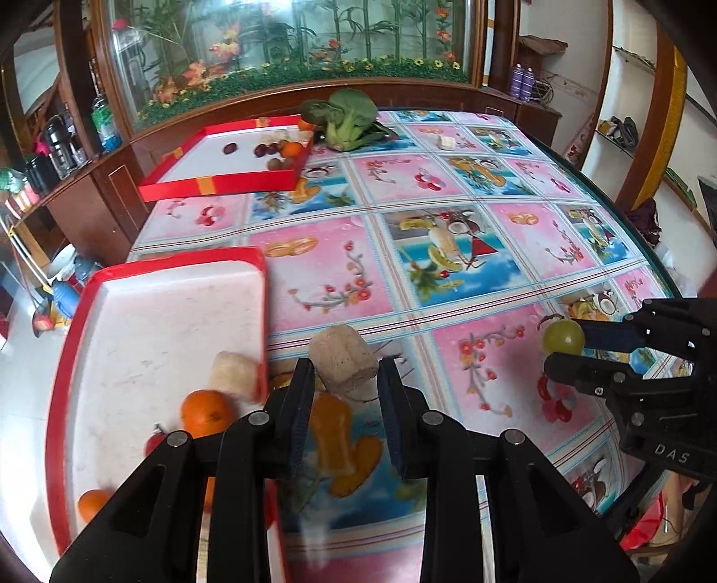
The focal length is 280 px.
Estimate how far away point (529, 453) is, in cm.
5.5
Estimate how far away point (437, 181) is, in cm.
33.9
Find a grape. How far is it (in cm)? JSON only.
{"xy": [563, 335], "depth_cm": 11.5}
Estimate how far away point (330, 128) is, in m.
0.371
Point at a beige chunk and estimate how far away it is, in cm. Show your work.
Location: (344, 363)
Endpoints: (323, 330), (359, 386)
Size in pixels = √((359 − 323)² + (386 − 330)²) = 67 px
Real size ≈ 2.8 cm
Distance from the camera = focal length × real size / size in pixels = 280 × 2.8 / 67 = 11.7 cm
